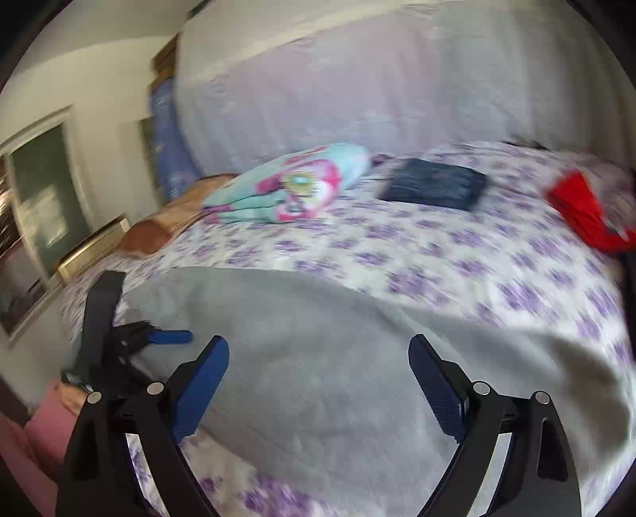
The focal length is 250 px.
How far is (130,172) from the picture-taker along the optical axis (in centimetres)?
128.3

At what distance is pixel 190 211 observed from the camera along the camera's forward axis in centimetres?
77.8

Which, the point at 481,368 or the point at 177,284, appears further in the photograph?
the point at 177,284

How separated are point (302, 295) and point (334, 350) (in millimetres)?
98

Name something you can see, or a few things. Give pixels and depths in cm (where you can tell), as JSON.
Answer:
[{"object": "red garment", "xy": [584, 214]}, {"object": "bed", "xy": [437, 262], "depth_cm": 33.3}]

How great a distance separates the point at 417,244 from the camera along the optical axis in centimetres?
39.0

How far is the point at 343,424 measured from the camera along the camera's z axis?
0.17m

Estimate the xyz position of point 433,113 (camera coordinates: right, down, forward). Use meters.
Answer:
(0.359, -0.497, 0.593)

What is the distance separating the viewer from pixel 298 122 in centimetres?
82.7

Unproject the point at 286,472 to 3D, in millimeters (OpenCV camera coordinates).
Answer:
(-26, 159, 143)

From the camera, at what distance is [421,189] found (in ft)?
1.73

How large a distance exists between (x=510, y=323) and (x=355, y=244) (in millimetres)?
295

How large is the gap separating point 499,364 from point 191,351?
336mm

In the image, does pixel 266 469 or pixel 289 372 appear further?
pixel 289 372

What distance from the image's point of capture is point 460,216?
44.3 cm

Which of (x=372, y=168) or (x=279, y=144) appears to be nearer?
(x=372, y=168)

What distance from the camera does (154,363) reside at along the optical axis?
0.24 m

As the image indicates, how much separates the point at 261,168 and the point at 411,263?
26.23 inches
